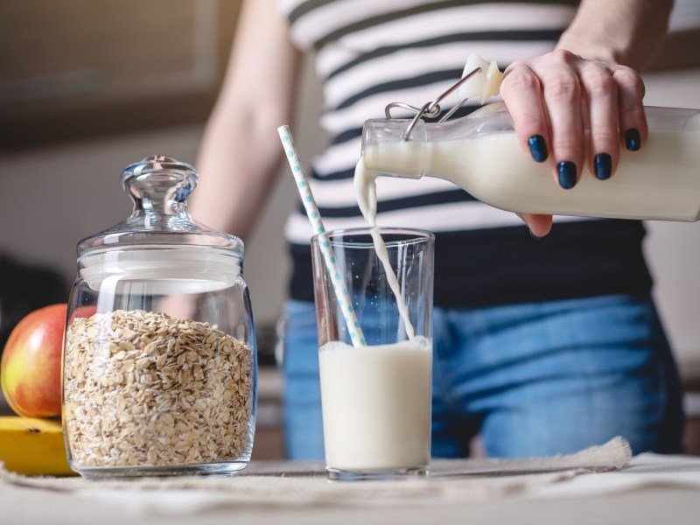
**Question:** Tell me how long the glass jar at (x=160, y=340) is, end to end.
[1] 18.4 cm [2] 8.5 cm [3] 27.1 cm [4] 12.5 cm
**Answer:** 1

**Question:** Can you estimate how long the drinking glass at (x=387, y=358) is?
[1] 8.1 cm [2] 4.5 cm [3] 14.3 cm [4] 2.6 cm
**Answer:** 3

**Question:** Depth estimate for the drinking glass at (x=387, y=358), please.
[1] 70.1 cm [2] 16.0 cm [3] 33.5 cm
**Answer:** 1

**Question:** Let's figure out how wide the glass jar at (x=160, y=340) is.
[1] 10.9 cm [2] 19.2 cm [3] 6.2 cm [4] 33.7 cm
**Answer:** 1

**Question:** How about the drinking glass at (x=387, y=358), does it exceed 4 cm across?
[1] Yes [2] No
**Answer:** 1

